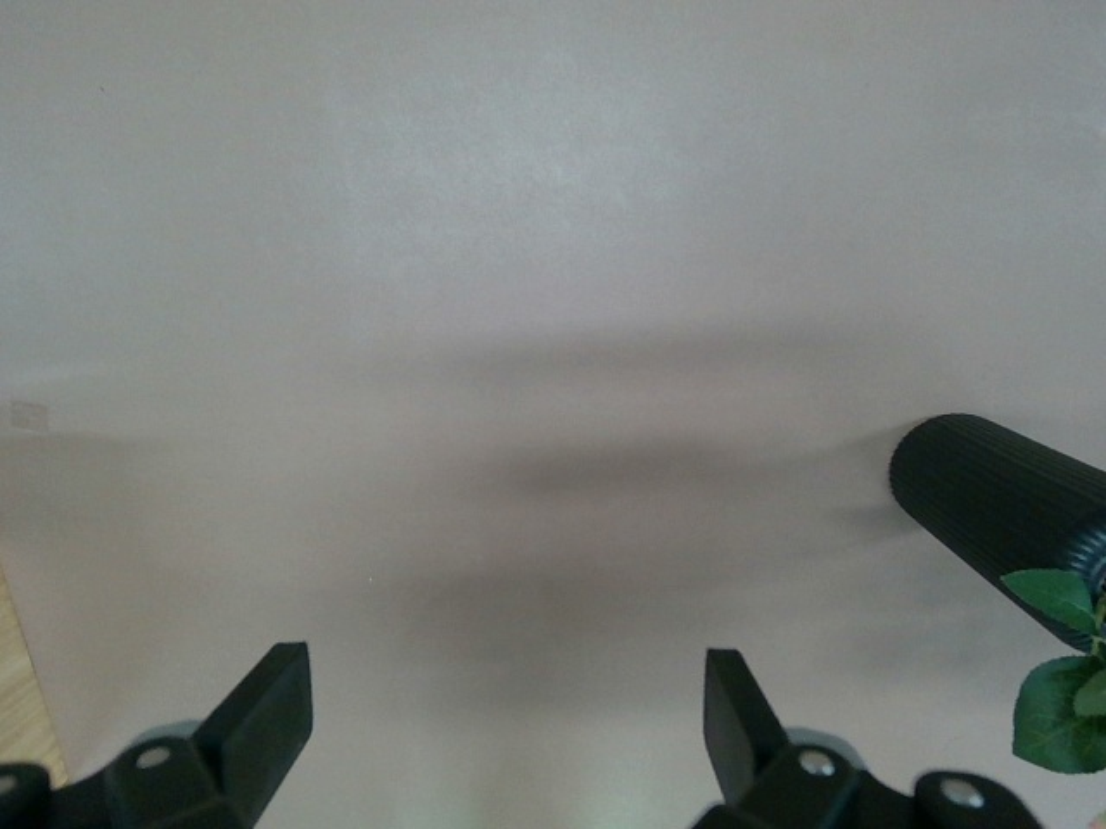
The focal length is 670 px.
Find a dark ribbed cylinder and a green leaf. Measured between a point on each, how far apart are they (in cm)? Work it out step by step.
Dark ribbed cylinder: pixel (1008, 501), depth ≈ 39.8 cm
Green leaf: pixel (1061, 741), depth ≈ 30.1 cm
Offset across the image ≈ 10.5 cm
Depth offset = 39.8 − 30.1 = 9.7 cm
Distance = √(offset across the image² + depth offset²) = √(10.5² + 9.7²) = 14.3 cm
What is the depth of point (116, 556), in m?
0.563
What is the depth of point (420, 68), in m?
0.466
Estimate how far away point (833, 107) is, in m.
0.469
